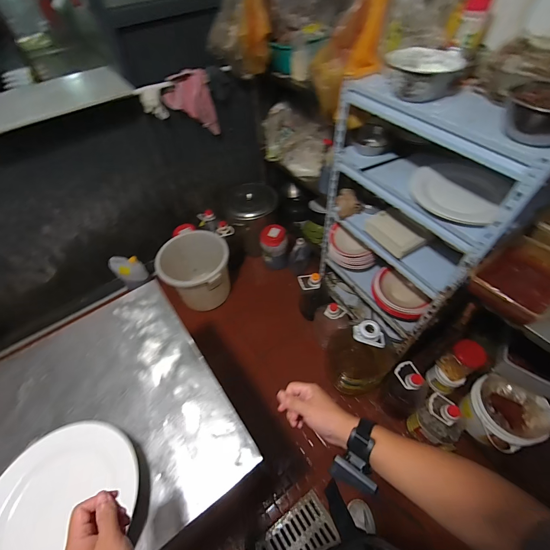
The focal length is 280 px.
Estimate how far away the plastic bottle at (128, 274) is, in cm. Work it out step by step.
Endpoints: (114, 256), (143, 284)
Physical span: about 23.9 cm
Span in pixels = sqrt((143 - 114)^2 + (284 - 256)^2) = 40 px
Distance = focal length * physical span / span in pixels = 280 * 23.9 / 40 = 167.3 cm
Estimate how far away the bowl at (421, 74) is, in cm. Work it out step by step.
Endpoints: (385, 63), (467, 63)
Physical span: about 20.8 cm
Span in pixels = 467 - 385 = 82 px
Distance = focal length * physical span / span in pixels = 280 * 20.8 / 82 = 71.0 cm
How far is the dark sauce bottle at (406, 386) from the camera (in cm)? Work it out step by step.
Endpoints: (418, 369), (383, 411)
Physical span: about 23.5 cm
Span in pixels = sqrt((418 - 383)^2 + (411 - 369)^2) = 55 px
Distance = focal length * physical span / span in pixels = 280 * 23.5 / 55 = 119.6 cm
